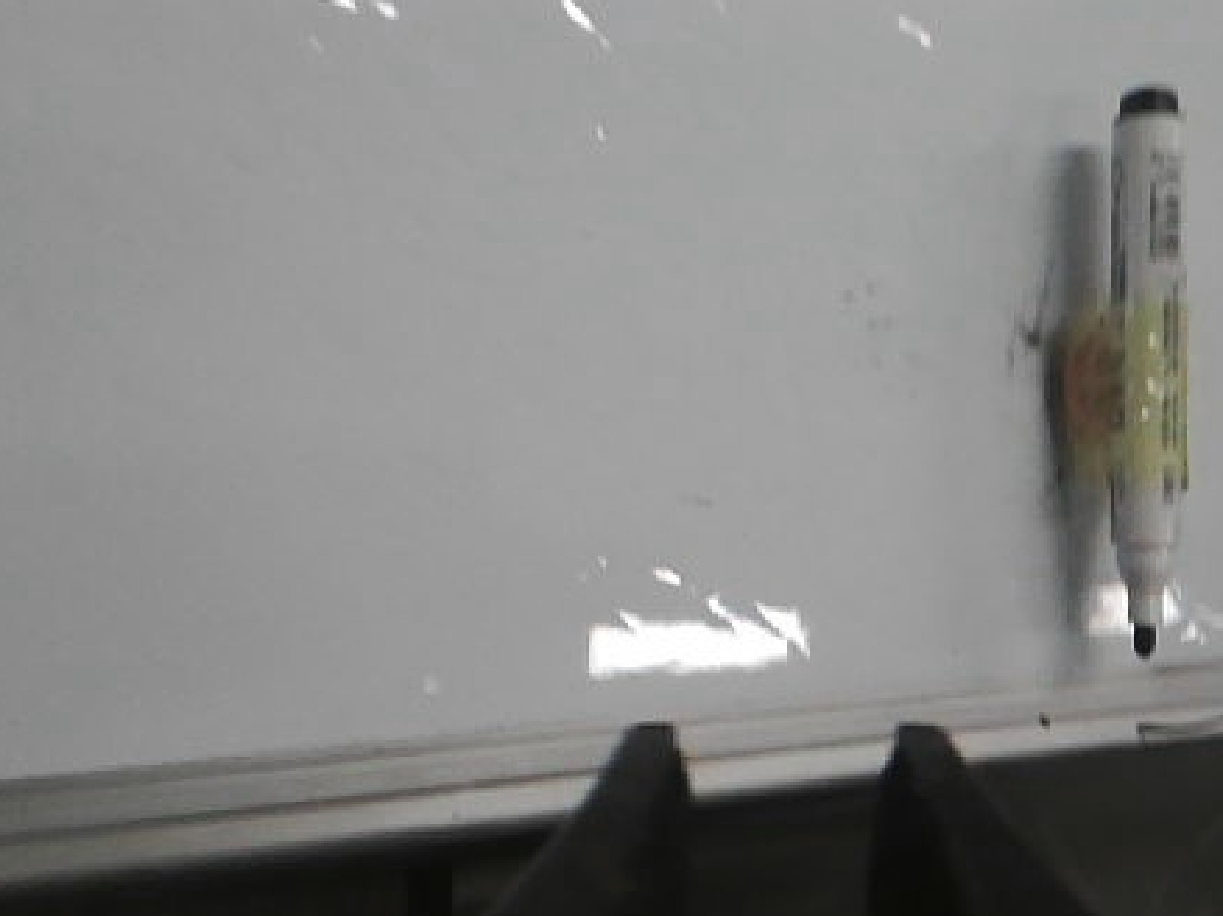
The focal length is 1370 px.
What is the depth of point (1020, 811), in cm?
9.6
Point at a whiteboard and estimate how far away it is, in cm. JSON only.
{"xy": [481, 263], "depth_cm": 27.3}
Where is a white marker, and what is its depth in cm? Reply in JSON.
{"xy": [1151, 473], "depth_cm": 30.2}
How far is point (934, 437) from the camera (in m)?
0.311
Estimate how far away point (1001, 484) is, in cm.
31.7
